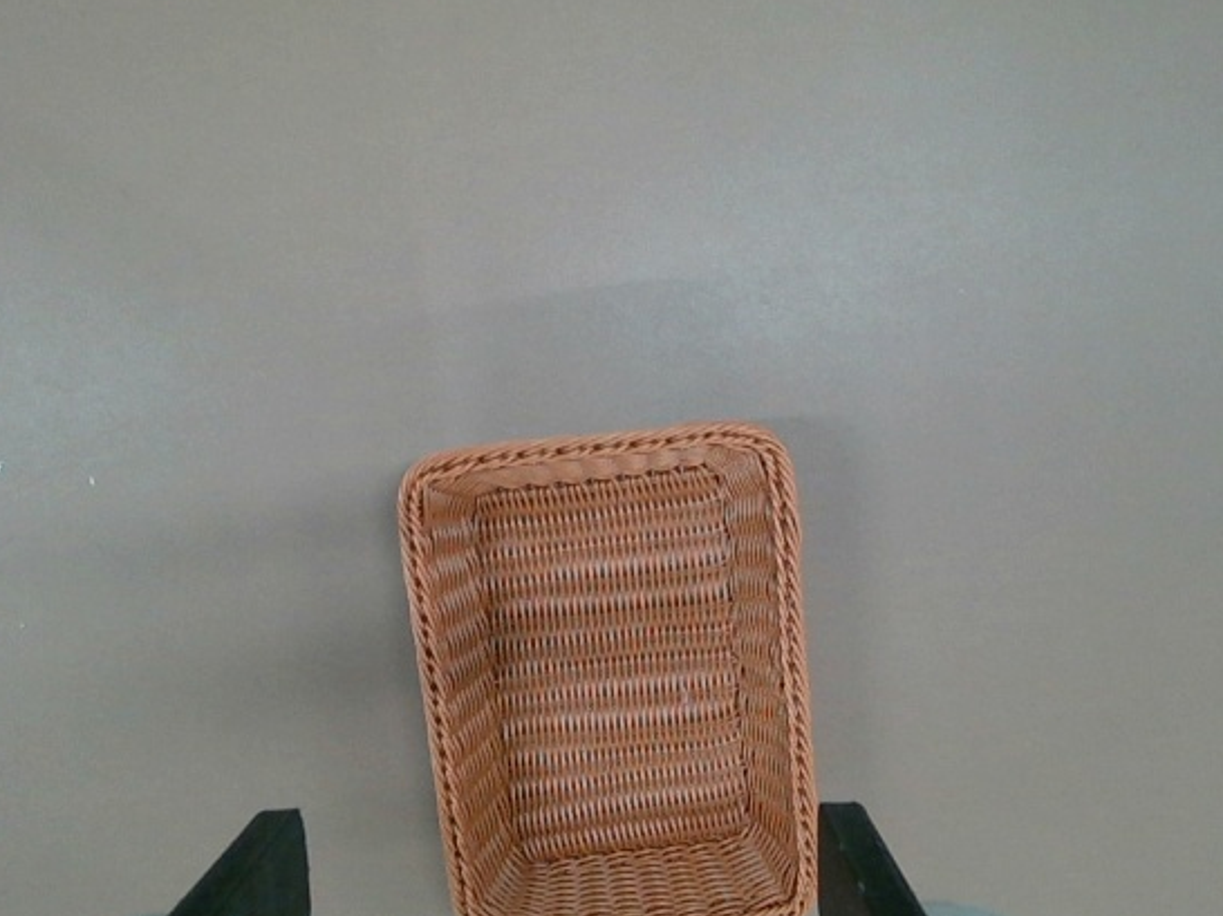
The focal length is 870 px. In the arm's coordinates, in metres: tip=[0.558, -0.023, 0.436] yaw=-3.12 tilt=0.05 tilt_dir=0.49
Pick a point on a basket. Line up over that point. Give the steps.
Basket: pixel (596, 446)
Going straight down, the gripper lands at: (625, 507)
Gap right in the image: about -0.016 m
Gap up in the image: about 0.044 m
Image right, in the arm's axes = (cos(yaw), sin(yaw)) = (cos(-3.12), sin(-3.12)) = (-1.000, -0.022)
Image up, in the arm's axes = (-sin(yaw), cos(yaw)) = (0.022, -1.000)
Move = gap right * image right + gap up * image up = -0.016 * (-1.000, -0.022) + 0.044 * (0.022, -1.000) = (0.017, -0.044) m
Goal = tip + move = (0.558, -0.023) + (0.017, -0.044) = (0.575, -0.067) m
Distance to move = sqrt(0.017^2 + (-0.044)^2) = 0.047 m
Lined up to begin with (within 0.02 m)? 0.047 >= 0.02, so no
